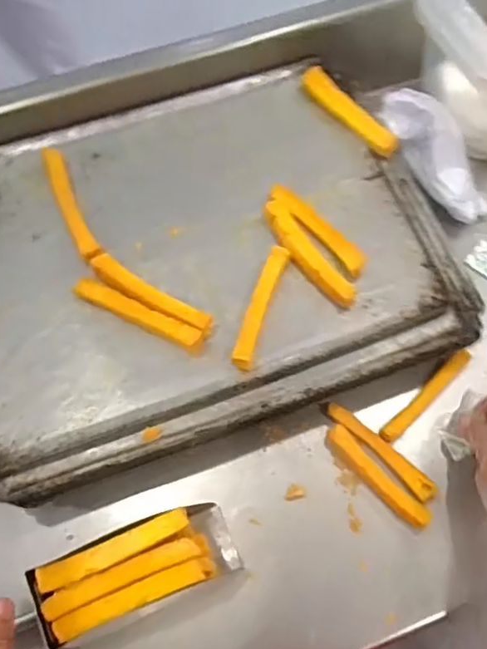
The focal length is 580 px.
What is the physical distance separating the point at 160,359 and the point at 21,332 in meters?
0.132

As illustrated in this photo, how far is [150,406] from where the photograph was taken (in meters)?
0.530

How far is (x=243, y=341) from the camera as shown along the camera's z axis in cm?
53.0

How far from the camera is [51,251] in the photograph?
0.608m

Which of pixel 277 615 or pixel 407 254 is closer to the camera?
pixel 277 615

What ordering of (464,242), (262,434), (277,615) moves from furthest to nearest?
(464,242), (262,434), (277,615)

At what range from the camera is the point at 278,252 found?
56.6 centimetres

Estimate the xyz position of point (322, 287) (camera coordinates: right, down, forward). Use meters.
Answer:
(0.078, -0.030, 0.553)

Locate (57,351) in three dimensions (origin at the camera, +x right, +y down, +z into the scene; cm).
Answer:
(-16.6, 3.1, 56.3)

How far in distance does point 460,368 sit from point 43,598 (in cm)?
43.2

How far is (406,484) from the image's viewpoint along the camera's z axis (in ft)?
1.684

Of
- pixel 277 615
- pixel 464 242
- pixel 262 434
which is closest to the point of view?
pixel 277 615

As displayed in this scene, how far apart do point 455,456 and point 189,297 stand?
0.300 meters

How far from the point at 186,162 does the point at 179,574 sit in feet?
1.332

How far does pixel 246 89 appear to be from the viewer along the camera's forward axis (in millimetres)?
675

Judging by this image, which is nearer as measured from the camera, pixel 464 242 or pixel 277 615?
pixel 277 615

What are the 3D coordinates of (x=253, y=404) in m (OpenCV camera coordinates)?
(0.011, 0.076, 0.519)

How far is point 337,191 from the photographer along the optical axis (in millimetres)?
616

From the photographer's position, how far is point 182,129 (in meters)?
0.652

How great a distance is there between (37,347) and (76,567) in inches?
8.02

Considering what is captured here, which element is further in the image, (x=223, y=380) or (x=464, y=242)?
(x=464, y=242)

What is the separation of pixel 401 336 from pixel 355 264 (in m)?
0.083

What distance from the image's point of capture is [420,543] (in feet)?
1.648
